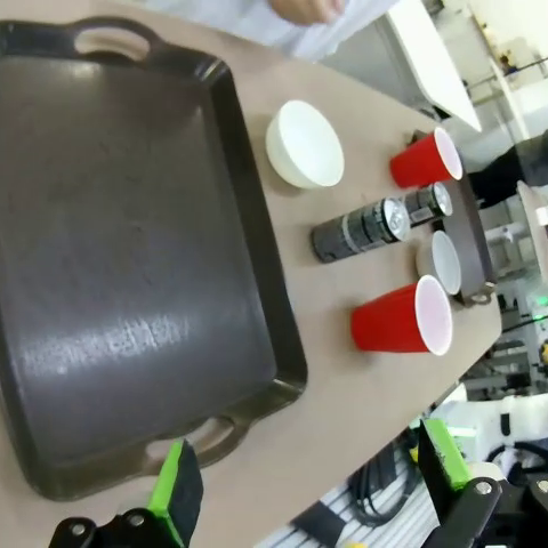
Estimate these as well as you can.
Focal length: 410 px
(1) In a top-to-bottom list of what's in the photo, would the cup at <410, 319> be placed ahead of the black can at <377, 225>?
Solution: no
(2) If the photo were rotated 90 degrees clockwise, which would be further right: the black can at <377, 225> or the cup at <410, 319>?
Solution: the black can
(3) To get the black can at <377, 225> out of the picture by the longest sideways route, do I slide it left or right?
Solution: left
